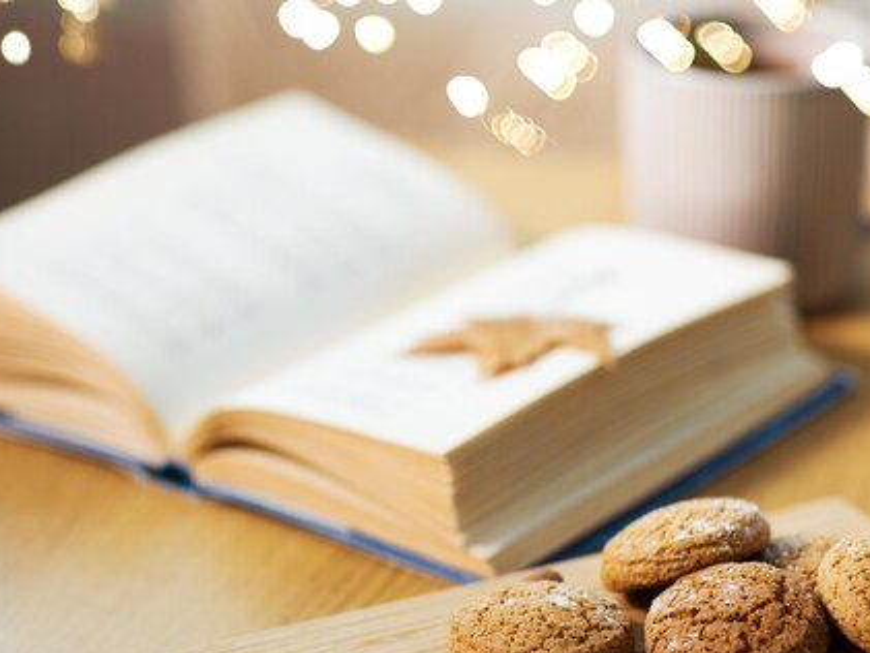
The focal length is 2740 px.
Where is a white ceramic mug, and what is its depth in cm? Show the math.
Pixel: (753, 153)
Edge pixels: (625, 44), (856, 246)
Size in the image = √((856 − 625)² + (246 − 44)²) = 307 px
Real size ≈ 10.0 cm
Distance = focal length × real size / size in the image = 2740 × 10.0 / 307 = 89.3 cm
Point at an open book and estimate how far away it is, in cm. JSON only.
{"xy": [323, 327], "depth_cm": 85.6}
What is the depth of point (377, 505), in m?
0.77
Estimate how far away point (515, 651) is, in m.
0.68
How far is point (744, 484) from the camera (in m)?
0.80
